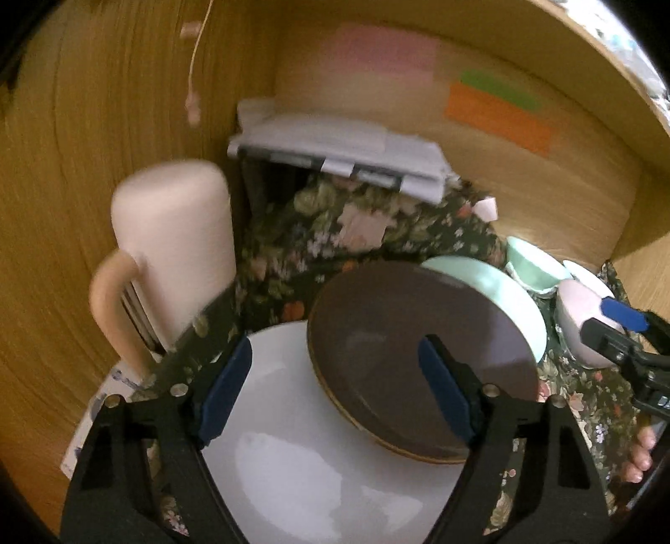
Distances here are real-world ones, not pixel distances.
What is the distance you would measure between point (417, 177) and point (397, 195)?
0.043m

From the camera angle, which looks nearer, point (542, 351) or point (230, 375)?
point (230, 375)

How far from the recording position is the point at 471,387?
7.2 cm

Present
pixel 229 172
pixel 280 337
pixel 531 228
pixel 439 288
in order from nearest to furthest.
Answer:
pixel 280 337, pixel 439 288, pixel 229 172, pixel 531 228

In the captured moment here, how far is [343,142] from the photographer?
0.757ft

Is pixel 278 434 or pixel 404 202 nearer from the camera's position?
pixel 278 434

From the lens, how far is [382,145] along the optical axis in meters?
0.235

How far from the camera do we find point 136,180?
0.383 ft

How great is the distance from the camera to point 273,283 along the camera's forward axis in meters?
0.254

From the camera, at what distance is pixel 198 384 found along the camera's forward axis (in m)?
0.074

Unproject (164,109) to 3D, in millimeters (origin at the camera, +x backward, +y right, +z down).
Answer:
(-132, -128, -121)

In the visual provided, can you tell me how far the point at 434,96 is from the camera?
29.3 centimetres

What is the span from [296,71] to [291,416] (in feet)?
1.393

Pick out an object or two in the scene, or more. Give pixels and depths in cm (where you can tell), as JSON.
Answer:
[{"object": "white plate", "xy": [293, 460], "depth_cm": 12.5}, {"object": "dark brown plate", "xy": [414, 359]}, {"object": "cream mug", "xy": [176, 242], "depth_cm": 11.7}]

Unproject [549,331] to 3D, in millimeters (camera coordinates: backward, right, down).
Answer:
(-245, 287, 82)

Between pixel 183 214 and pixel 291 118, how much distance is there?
241 mm

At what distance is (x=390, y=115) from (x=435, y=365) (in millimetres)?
357

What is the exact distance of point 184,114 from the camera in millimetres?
156
